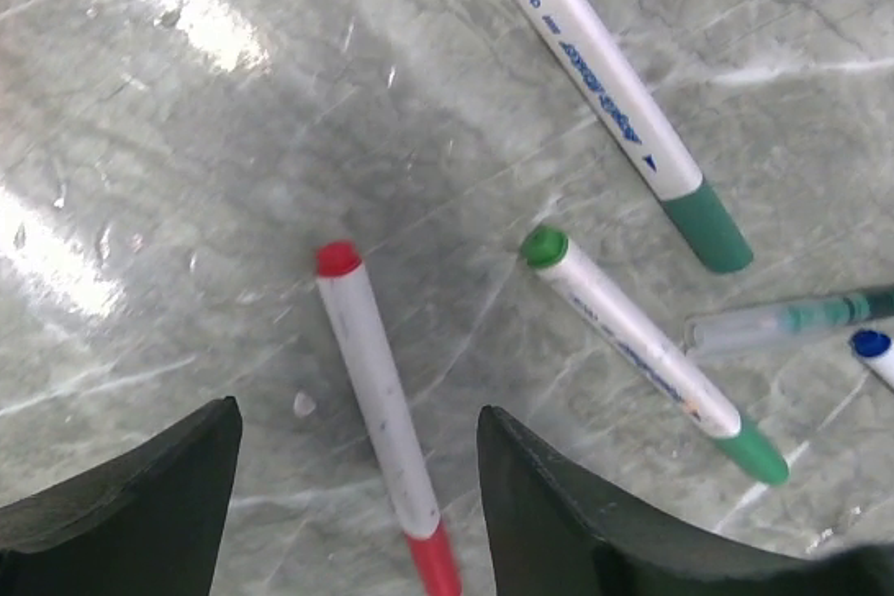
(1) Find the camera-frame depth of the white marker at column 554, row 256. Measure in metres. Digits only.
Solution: 0.171
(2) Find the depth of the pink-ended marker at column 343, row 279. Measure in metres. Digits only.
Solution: 0.170
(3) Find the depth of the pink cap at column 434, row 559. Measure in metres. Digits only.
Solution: 0.204
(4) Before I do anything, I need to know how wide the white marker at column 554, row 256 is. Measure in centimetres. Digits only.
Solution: 1.2
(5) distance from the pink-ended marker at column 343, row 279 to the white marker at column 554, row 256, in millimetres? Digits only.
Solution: 57
